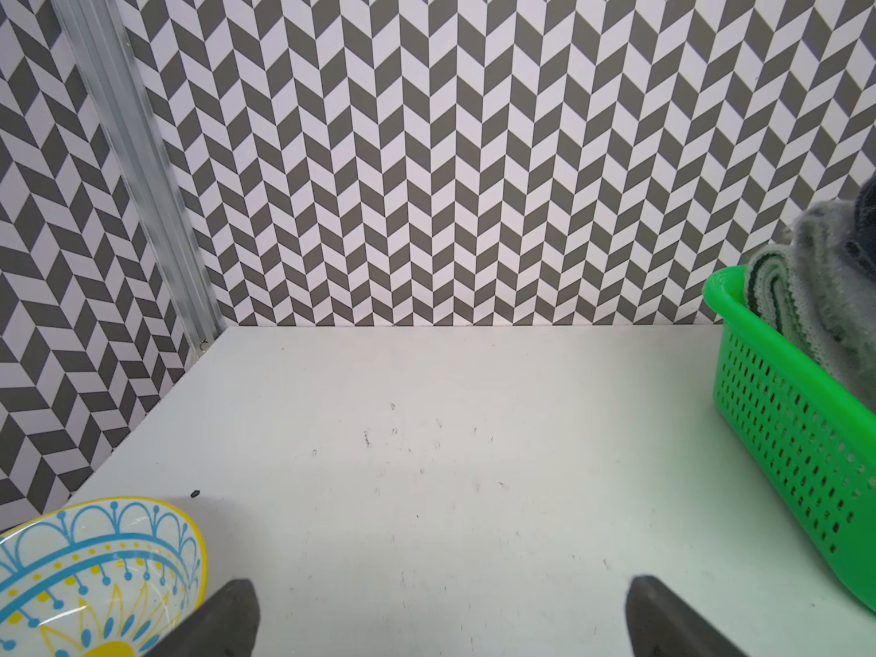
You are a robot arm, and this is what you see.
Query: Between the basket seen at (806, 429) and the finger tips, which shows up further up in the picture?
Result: the basket seen at (806, 429)
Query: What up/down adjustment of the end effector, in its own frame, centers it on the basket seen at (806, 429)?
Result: down: 5.1 cm
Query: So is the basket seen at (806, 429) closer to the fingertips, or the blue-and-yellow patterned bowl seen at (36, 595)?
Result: blue-and-yellow patterned bowl
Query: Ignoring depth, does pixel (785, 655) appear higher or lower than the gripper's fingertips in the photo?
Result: lower
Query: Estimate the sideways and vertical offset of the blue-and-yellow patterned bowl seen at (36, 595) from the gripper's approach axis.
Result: left: 18.4 cm, down: 10.2 cm
